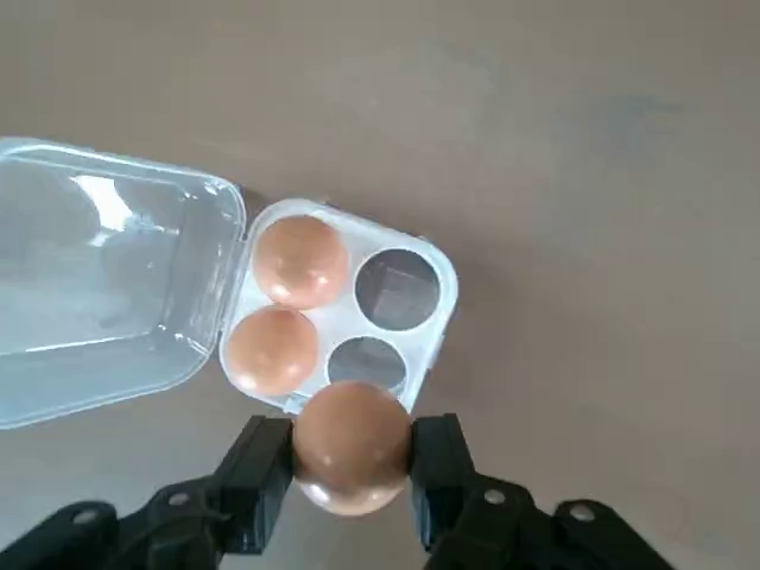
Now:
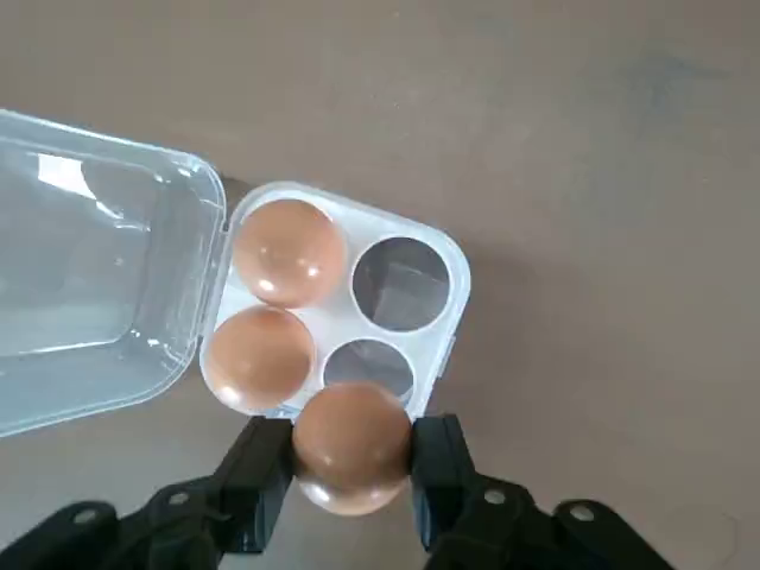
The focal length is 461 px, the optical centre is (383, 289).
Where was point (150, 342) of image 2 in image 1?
[176, 336]
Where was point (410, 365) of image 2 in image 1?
[403, 359]
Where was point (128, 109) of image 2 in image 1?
[155, 126]
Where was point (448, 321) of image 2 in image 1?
[438, 321]
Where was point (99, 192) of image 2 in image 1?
[132, 206]
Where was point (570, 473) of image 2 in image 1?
[543, 456]
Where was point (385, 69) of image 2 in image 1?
[387, 97]
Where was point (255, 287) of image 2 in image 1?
[270, 292]
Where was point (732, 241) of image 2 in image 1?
[689, 256]
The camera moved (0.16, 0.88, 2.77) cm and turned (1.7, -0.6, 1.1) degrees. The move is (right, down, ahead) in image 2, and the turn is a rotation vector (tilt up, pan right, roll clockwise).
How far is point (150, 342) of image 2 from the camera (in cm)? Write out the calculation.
Same point in image 1: (176, 336)
Lens distortion: small
With the camera's turn undone = (176, 336) rotated by (-1.7, 0.6, -1.1) degrees = (182, 354)
Parallax in x = 182 − 150 = 32 px
Pixels from centre = 182 − 383 = -201 px
Depth = (focal length × move right − pixels from centre × move ahead) ÷ parallax = (461 × 0.16 − (-201) × 2.77) ÷ 32 = (73.76 − (-556.77)) ÷ 32 = 630.53 ÷ 32 = 19.7 cm
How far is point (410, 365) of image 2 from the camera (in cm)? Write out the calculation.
Same point in image 1: (403, 359)
Lens distortion: small
With the camera's turn undone = (403, 359) rotated by (-1.7, 0.6, -1.1) degrees = (409, 373)
Parallax in y = 373 − 365 = 8 px, too small to triangulate
Depth ≈ 19.9 cm
